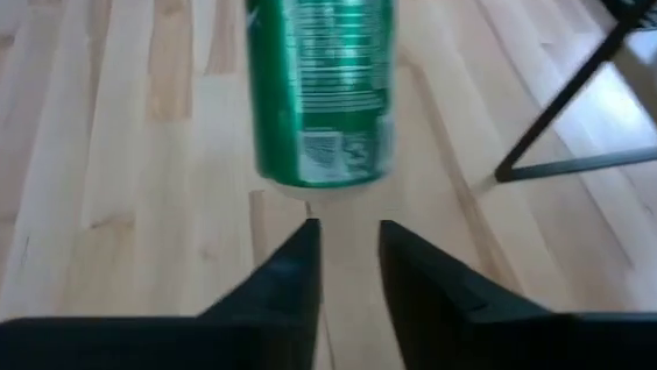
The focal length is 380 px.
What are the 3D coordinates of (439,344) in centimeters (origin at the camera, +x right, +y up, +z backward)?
(1.9, -2.8, -6.6)

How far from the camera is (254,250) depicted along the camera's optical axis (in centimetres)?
28.1

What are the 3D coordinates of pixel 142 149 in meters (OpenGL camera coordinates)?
(-0.157, 0.030, -0.317)

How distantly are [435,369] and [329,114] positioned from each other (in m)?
0.10

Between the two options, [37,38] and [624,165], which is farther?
[37,38]

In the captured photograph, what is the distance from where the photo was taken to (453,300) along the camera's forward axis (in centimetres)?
6.3

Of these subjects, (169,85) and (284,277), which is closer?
(284,277)

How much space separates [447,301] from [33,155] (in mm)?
368

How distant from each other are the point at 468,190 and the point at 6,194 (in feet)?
1.21

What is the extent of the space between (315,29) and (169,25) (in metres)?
0.31

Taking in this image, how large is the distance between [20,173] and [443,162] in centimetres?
34.9

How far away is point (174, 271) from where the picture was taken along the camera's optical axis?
0.27 m

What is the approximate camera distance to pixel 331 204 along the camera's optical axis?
0.984 feet

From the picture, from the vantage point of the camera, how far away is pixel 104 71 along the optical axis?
0.36 metres

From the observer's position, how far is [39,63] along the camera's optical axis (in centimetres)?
35.8

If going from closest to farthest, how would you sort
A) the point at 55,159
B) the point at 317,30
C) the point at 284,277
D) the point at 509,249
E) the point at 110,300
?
the point at 284,277, the point at 317,30, the point at 110,300, the point at 509,249, the point at 55,159

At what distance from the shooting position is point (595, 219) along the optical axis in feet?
0.98

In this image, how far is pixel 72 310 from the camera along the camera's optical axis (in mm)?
258

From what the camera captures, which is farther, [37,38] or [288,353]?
[37,38]

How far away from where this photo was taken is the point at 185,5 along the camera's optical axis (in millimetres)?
401

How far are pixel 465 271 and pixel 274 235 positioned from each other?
0.22 metres

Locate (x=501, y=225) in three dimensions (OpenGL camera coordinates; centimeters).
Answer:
(13.4, -3.1, -29.5)

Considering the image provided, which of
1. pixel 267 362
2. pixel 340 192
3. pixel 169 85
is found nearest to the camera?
pixel 267 362
